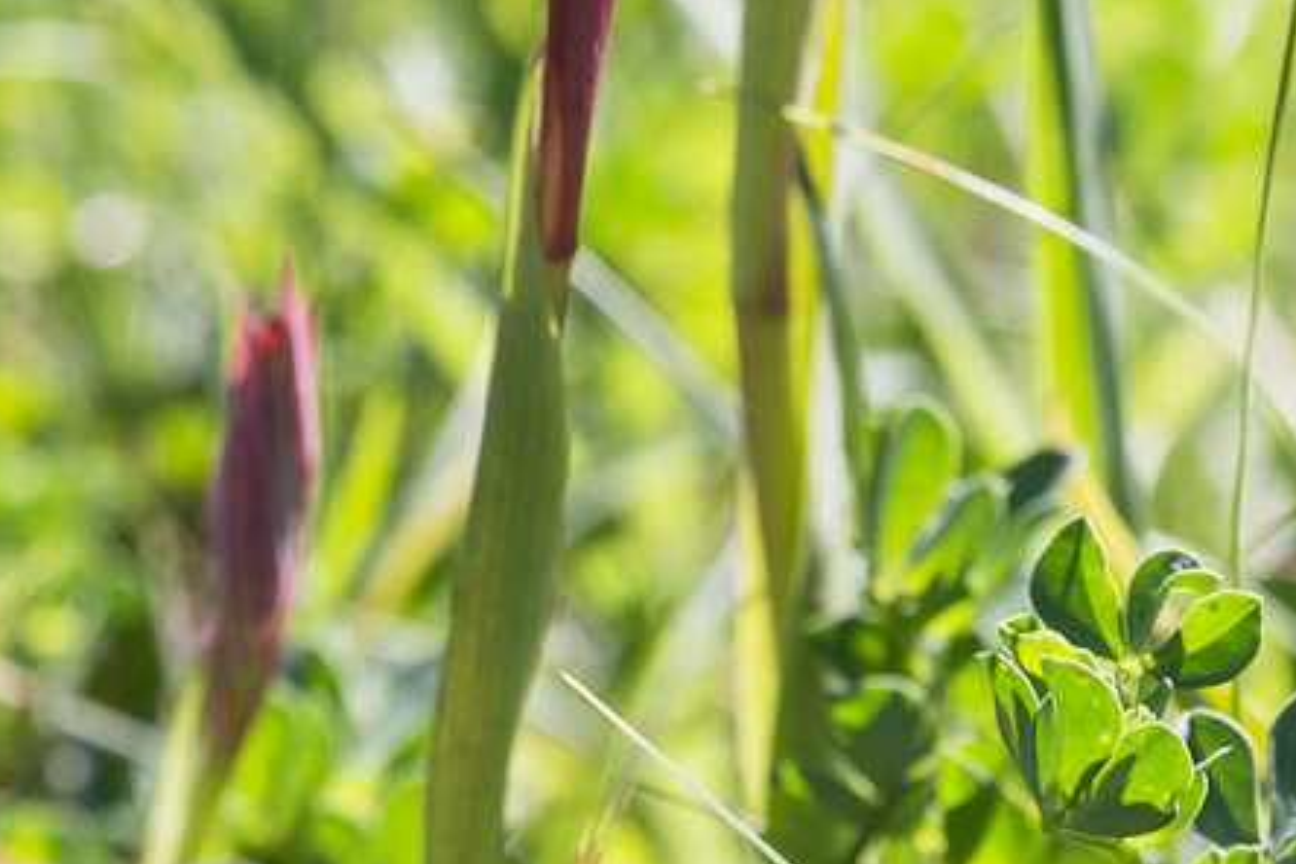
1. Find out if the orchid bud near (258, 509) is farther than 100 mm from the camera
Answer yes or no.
Yes.
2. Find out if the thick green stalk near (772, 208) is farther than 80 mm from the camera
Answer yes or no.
Yes.
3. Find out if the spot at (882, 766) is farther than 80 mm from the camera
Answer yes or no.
Yes.
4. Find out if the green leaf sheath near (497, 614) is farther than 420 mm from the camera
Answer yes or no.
No.
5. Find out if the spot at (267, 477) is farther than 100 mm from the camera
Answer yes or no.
Yes.
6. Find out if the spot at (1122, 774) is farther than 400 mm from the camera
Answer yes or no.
No.
